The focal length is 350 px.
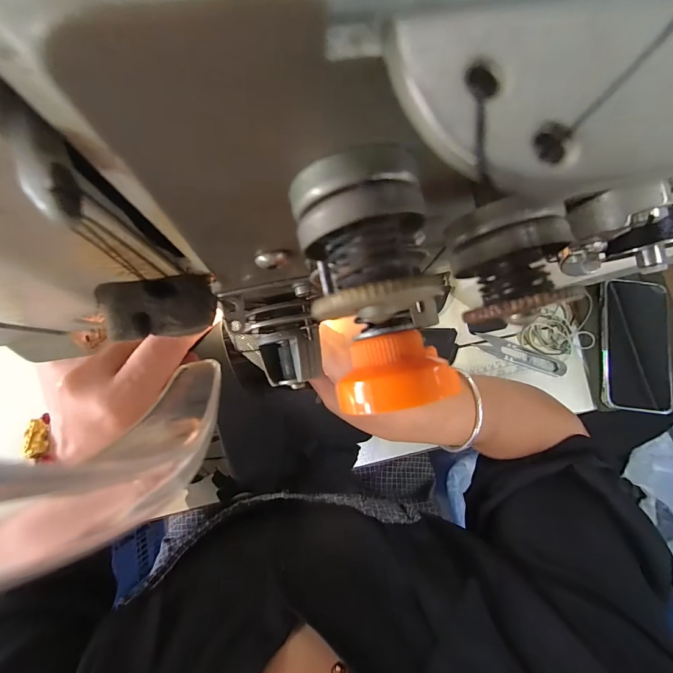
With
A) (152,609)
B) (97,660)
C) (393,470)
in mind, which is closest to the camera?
(97,660)

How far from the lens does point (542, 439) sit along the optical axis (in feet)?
1.01

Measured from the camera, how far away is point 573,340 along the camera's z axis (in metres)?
0.46

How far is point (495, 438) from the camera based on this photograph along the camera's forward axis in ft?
0.91

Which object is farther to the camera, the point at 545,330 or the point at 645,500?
the point at 645,500

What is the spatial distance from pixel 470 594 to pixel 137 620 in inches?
8.88

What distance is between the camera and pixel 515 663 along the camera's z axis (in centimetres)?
19.2

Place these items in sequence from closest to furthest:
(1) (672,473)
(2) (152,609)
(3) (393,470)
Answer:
1. (2) (152,609)
2. (3) (393,470)
3. (1) (672,473)

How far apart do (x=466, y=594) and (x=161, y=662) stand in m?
0.20

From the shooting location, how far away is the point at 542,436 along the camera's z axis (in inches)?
12.12

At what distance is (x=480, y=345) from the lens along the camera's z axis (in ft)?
1.49

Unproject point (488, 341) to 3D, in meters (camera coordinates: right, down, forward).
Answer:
(0.194, 0.007, 0.457)

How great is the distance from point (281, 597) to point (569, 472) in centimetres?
23.4

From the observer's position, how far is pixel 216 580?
263 millimetres

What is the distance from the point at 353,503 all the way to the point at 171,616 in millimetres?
155

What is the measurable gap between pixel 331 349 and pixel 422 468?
0.44 metres

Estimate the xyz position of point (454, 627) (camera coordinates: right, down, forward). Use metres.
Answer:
(0.071, 0.176, 0.212)

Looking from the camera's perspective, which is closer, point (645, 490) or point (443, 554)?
point (443, 554)

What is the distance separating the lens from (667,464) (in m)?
0.62

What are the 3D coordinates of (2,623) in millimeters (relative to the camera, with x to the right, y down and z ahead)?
(-232, 200, 239)

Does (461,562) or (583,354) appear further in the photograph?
(583,354)

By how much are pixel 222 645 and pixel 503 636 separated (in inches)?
6.83

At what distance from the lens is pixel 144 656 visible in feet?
0.70
